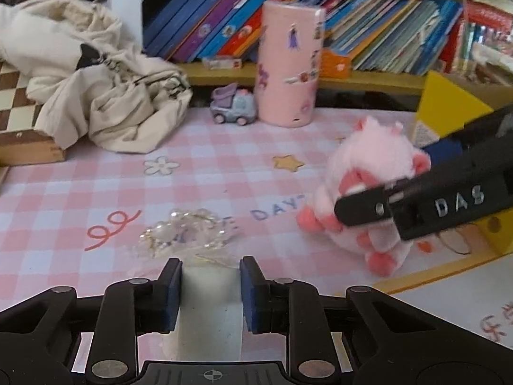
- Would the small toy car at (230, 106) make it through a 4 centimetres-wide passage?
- no
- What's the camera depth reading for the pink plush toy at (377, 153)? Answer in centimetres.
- Its depth is about 18.3 centimetres.
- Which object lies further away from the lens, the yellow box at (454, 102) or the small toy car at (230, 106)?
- That's the small toy car.
